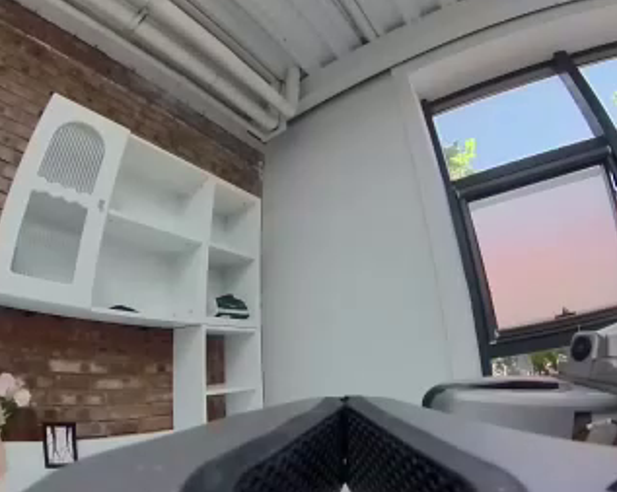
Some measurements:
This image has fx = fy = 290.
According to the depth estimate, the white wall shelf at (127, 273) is 1.14 meters from the camera.
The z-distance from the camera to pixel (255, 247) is 1.47 meters.
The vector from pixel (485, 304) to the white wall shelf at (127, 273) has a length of 1.61 meters.
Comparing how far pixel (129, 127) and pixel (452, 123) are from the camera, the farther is pixel (452, 123).
